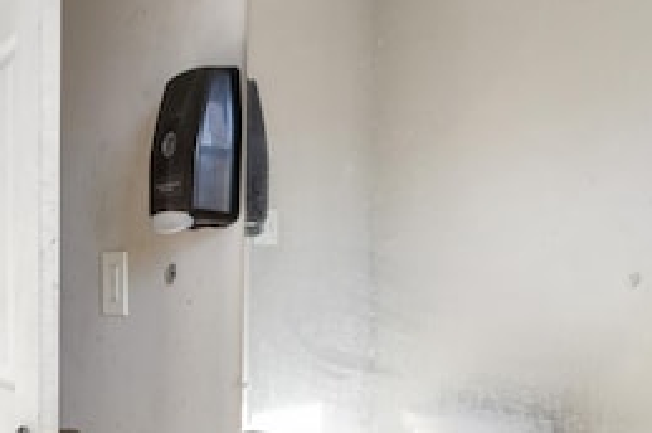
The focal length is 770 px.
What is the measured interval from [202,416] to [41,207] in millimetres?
456

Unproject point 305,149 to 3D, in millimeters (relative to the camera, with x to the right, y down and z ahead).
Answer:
(-38, -103, 1242)

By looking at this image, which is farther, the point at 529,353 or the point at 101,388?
the point at 101,388

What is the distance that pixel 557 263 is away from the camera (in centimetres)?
99

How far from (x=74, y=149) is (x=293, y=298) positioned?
721 millimetres

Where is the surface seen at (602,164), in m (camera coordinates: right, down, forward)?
(0.31, -0.06, 0.96)

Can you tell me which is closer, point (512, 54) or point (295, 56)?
point (512, 54)

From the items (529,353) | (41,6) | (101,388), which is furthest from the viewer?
(101,388)

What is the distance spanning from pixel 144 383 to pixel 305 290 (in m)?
0.43

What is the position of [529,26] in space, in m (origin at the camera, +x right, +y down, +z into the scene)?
(0.24, -0.23, 1.05)

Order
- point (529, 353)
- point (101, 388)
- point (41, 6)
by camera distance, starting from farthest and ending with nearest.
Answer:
1. point (101, 388)
2. point (41, 6)
3. point (529, 353)

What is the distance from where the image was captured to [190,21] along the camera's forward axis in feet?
4.56

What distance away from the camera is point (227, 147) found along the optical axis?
1253mm

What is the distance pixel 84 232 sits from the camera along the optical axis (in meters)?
1.61

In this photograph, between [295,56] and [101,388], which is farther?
[101,388]

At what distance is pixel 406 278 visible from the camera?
1.11 meters

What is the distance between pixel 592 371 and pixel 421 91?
43 cm

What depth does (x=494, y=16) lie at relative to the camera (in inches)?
42.6

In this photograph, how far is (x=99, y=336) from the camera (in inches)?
61.4

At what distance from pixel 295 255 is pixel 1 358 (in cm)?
59

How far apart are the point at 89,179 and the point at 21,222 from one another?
375 mm

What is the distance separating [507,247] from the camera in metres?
1.04

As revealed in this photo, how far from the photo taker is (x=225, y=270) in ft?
4.25
